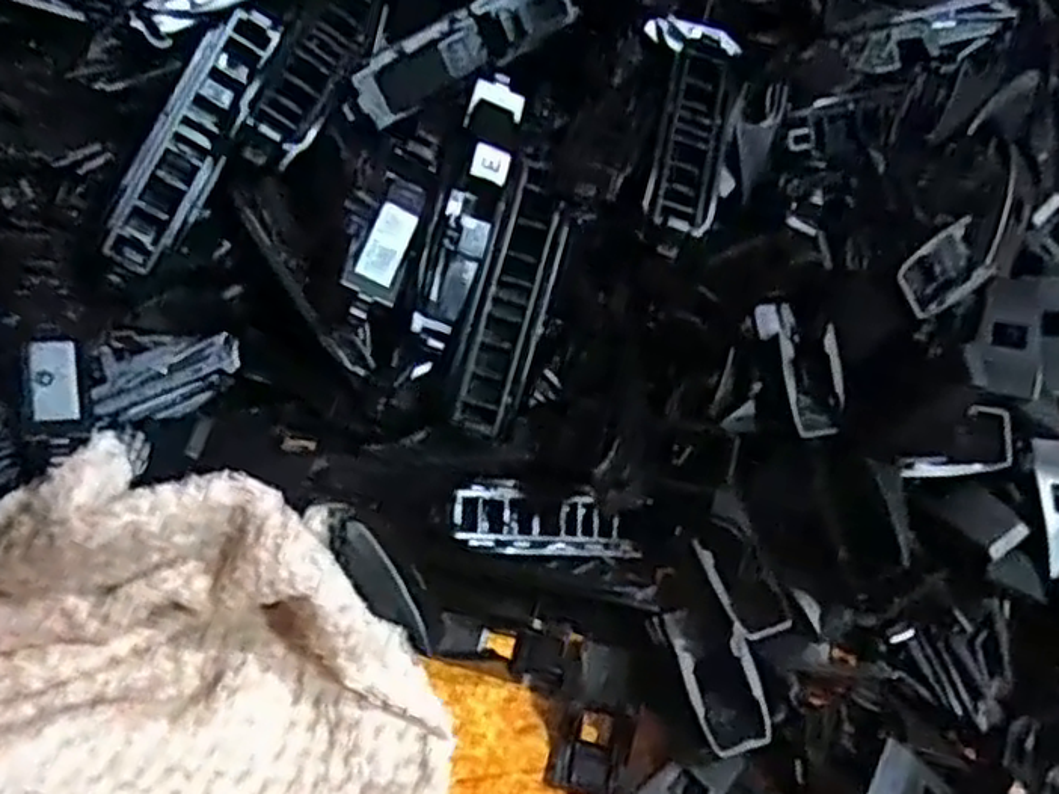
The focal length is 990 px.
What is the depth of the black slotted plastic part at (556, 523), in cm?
27.4
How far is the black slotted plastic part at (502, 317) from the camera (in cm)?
27.1
